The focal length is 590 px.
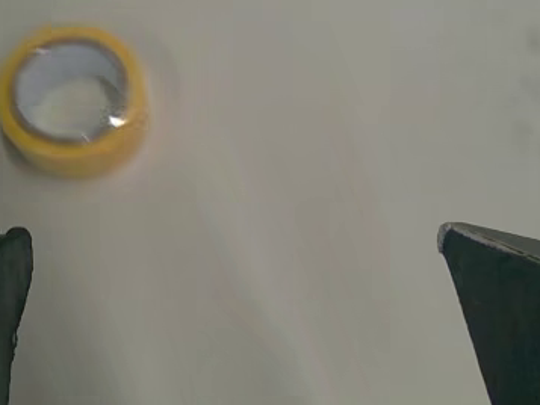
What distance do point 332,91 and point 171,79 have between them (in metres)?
0.053

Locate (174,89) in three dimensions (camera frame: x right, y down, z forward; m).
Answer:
(-0.031, -0.037, 0.189)

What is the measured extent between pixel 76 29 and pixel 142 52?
0.074 ft

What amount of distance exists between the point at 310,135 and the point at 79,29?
0.266 ft

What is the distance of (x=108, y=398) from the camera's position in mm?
160

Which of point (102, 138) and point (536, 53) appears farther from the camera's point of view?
point (536, 53)

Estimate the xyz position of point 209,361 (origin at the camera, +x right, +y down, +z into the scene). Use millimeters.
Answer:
(-17, 45, 168)

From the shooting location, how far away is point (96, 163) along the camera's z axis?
6.91 inches

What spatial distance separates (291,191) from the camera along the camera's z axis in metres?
0.185

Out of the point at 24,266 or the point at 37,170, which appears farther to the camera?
the point at 37,170

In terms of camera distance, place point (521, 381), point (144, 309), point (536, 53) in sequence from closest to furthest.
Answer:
point (521, 381) → point (144, 309) → point (536, 53)

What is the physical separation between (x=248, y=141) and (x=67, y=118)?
5.8cm

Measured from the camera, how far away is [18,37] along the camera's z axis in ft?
0.604

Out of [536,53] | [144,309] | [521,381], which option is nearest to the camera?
[521,381]

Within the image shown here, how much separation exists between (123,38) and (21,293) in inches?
4.71

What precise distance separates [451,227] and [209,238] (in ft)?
0.300

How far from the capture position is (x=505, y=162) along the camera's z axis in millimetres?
199

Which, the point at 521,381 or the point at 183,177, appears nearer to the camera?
the point at 521,381

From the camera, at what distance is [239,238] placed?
179 mm

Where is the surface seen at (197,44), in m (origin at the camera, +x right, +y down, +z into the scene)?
(-0.024, -0.053, 0.194)

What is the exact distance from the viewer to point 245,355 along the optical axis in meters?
0.170

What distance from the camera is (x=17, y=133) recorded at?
0.171m

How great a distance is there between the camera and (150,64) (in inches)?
7.46
